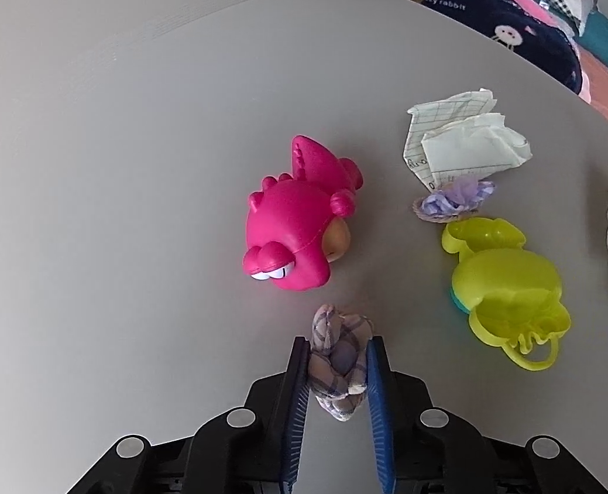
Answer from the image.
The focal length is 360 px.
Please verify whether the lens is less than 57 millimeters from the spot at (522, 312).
No

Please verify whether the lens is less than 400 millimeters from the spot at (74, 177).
Yes

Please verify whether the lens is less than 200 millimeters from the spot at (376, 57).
No

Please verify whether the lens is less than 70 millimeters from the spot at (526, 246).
No

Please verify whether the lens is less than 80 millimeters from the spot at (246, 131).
No

